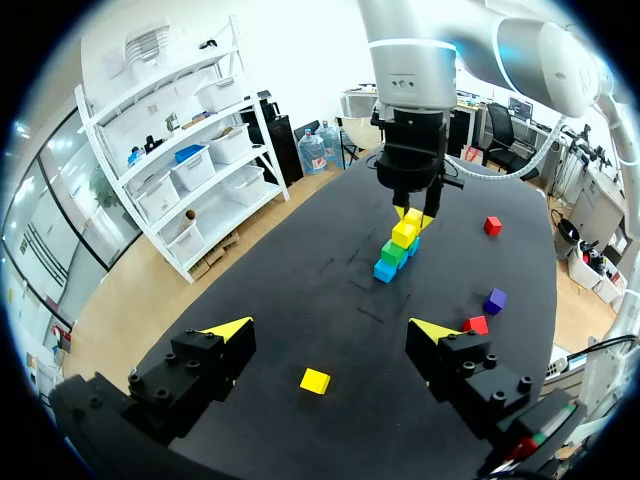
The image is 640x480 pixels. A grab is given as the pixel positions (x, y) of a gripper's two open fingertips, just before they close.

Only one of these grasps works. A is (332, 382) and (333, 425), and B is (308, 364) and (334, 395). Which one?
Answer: B

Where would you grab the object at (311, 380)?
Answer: [[301, 376], [334, 387]]

